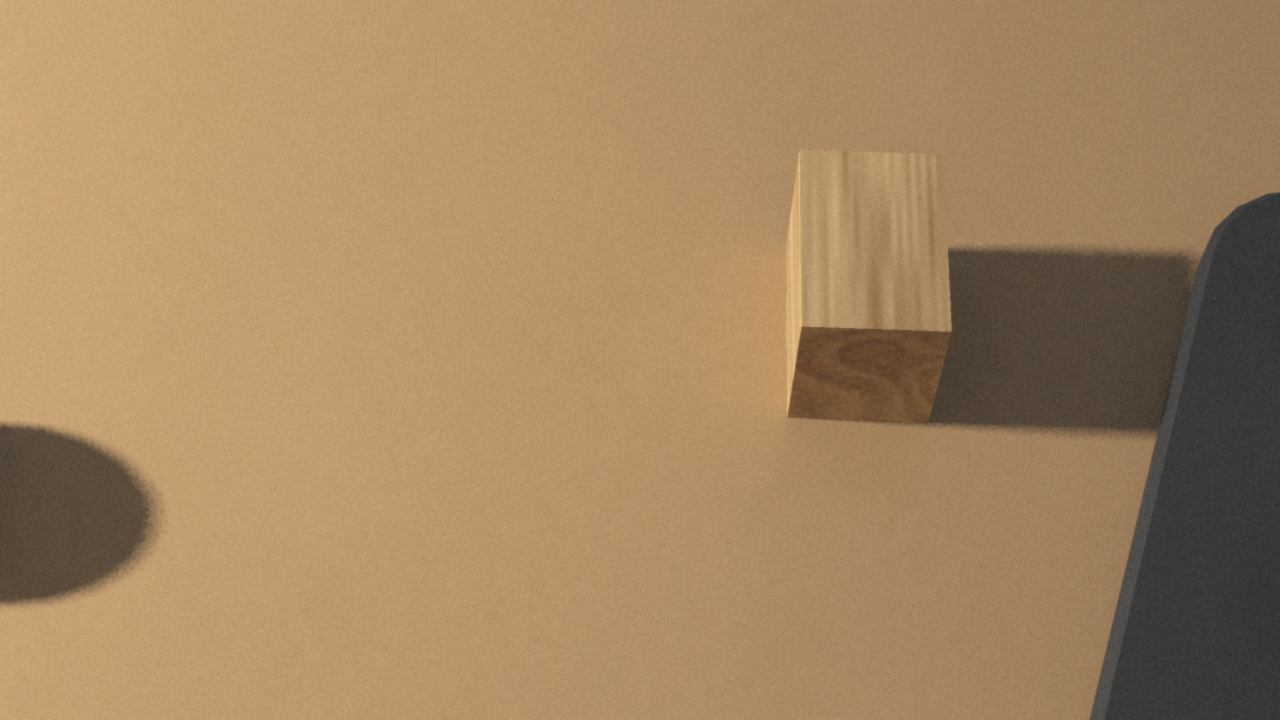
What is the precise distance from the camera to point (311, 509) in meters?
0.505

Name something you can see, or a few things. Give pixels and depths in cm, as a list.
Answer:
- block (867, 286): 49.3 cm

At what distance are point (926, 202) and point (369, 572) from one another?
0.448 feet

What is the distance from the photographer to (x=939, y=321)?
489 millimetres

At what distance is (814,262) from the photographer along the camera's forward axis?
0.496 metres

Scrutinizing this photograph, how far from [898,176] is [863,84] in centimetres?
6.3

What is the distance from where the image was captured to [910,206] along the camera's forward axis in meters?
0.503

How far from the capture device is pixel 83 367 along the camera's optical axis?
20.52 inches

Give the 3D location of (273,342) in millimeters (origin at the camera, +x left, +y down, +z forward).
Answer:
(78, -4, 526)

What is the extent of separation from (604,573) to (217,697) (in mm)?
81

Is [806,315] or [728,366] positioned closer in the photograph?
[806,315]

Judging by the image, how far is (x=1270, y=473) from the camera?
504mm

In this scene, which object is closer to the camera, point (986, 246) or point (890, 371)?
point (890, 371)

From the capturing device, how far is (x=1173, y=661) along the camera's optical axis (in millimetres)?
482

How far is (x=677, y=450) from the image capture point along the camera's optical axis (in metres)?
0.515

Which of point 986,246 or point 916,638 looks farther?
point 986,246

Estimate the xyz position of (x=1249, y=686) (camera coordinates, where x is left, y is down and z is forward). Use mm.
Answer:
(-119, 64, 480)

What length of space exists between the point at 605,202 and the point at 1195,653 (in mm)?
162
